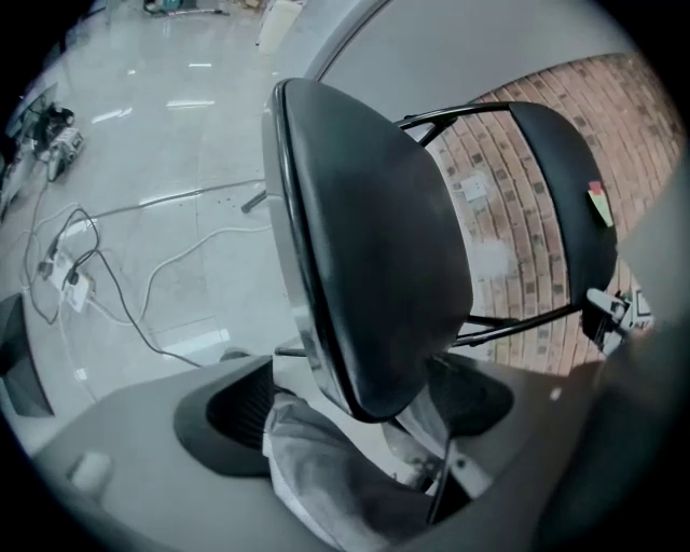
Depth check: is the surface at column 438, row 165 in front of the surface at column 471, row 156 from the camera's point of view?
no
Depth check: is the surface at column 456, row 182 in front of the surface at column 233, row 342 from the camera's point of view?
no
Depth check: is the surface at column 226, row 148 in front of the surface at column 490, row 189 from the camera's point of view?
yes
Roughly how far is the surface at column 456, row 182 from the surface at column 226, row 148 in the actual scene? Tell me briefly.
~0.871 metres
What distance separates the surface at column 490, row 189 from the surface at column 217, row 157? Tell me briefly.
Looks like 0.962 metres.
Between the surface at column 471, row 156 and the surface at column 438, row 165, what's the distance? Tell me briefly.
Straight line: 0.150 metres.
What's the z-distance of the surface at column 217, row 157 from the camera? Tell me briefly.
The camera is 0.367 metres from the surface at column 217, row 157.
